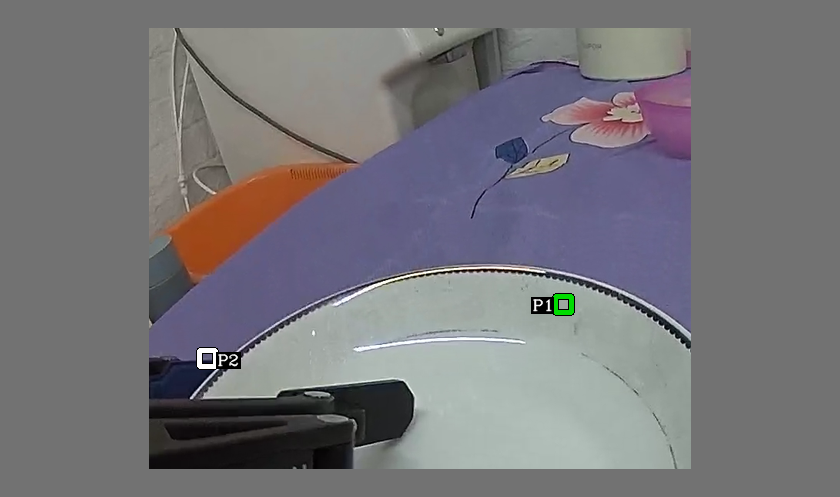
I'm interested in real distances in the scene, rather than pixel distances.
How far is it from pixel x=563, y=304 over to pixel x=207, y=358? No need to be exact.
22 cm
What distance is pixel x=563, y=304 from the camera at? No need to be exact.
17 cm
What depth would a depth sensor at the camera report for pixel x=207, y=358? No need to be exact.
31 cm
